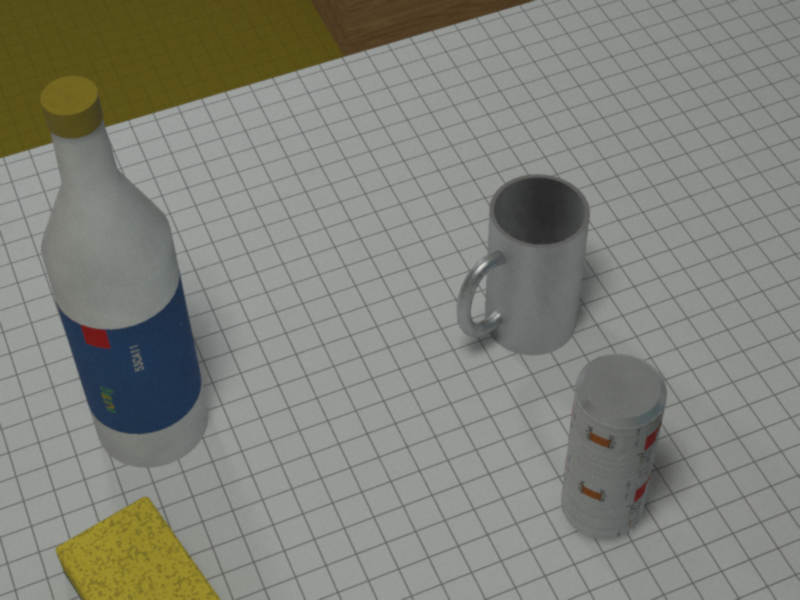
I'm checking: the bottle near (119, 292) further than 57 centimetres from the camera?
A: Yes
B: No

A

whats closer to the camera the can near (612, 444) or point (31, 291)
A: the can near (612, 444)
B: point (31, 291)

A

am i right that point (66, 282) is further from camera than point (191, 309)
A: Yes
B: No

B

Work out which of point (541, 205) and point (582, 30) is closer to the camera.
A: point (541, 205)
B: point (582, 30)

A

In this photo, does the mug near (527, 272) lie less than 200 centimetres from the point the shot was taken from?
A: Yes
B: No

A

